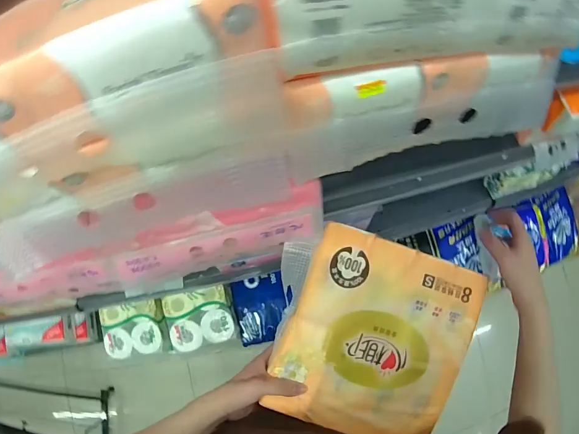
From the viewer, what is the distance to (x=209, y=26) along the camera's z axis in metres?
0.16

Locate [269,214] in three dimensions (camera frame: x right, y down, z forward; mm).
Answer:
(-25, -3, 465)

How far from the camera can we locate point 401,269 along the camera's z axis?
19.45 inches

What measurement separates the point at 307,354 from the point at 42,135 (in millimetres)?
403

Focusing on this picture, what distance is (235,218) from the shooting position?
453 millimetres

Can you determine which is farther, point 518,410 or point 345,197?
point 345,197

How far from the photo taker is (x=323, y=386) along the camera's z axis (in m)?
0.46

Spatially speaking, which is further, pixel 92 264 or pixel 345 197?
pixel 345 197

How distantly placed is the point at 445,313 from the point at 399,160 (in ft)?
0.92

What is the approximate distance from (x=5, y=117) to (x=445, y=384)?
1.838 feet

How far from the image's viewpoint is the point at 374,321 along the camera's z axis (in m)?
0.48

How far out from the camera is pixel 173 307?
113.3cm

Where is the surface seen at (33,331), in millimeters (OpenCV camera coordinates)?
(-980, 459, 1189)

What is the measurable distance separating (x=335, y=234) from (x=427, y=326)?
0.588 feet

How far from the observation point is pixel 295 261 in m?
0.55

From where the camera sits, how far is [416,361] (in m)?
0.47

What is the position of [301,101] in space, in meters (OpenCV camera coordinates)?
(0.009, -0.076, 0.245)

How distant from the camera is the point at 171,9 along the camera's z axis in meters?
0.15

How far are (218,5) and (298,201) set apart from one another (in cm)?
31.9

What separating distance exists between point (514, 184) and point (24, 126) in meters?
1.14
